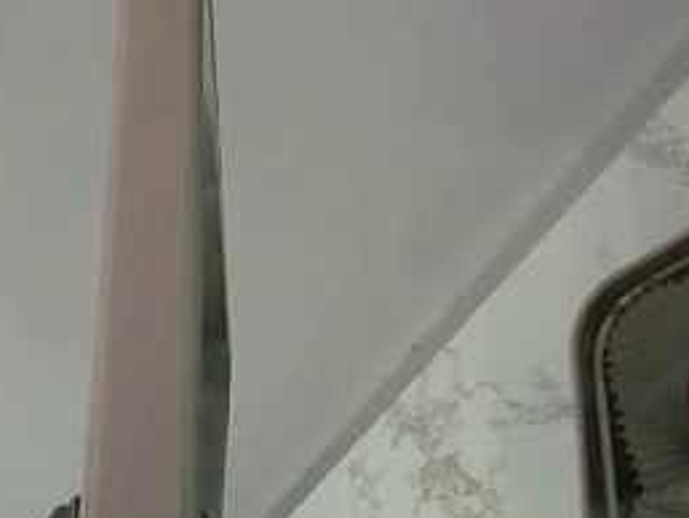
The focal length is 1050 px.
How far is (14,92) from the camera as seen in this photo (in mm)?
412

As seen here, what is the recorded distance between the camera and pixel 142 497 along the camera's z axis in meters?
0.107

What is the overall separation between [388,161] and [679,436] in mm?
180

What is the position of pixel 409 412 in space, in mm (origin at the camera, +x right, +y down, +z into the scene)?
(30, 74, 507)

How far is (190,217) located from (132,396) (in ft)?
0.092

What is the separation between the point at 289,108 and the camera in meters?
0.440

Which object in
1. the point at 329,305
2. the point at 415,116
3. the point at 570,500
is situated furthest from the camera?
the point at 329,305

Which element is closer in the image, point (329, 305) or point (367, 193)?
point (367, 193)

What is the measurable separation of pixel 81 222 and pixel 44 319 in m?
0.061

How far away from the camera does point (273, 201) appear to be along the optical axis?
1.537 feet

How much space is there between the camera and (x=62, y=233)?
0.459m

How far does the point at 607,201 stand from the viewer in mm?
444

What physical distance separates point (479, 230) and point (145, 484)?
0.399 meters

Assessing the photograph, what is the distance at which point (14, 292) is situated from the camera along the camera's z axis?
0.475 meters

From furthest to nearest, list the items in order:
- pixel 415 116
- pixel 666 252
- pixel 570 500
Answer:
1. pixel 415 116
2. pixel 570 500
3. pixel 666 252

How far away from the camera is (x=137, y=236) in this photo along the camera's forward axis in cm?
13.0

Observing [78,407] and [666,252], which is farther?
[78,407]

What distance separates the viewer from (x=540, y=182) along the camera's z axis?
48.3 cm

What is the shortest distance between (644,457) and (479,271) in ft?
0.599

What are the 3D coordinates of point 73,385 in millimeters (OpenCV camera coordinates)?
(-138, 64, 519)

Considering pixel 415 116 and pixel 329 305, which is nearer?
pixel 415 116

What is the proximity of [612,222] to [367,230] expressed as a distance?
0.106 metres

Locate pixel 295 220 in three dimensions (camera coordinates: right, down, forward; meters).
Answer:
(-0.023, -0.017, 0.477)
